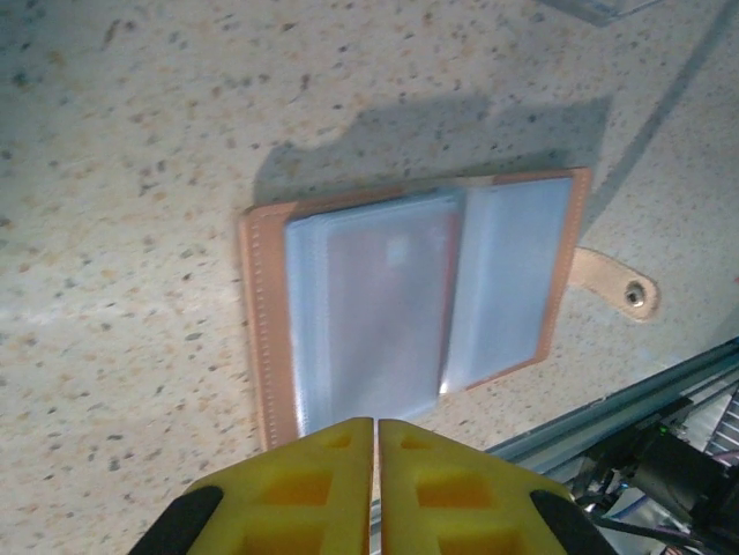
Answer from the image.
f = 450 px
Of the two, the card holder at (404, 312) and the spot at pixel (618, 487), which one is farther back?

the spot at pixel (618, 487)

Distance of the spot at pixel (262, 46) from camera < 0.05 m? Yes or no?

no

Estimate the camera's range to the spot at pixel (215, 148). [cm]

~12.1 cm

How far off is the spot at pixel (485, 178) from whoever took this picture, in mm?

~174 mm

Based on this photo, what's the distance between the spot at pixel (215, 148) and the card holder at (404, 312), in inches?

~3.4 in

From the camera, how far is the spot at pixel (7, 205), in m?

~0.100 m

